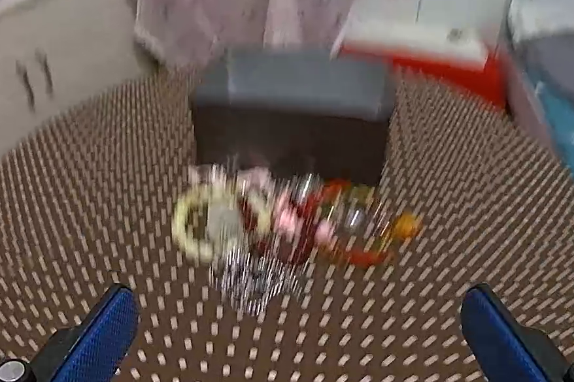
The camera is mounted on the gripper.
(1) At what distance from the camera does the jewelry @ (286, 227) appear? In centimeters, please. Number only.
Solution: 25.9
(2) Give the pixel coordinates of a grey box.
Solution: (293, 123)
